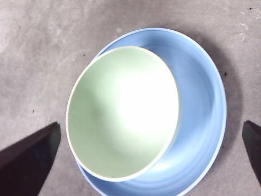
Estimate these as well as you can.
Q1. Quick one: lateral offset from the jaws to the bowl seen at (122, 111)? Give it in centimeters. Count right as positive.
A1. -3.4

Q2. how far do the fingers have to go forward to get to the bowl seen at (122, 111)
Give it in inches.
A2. 5.7

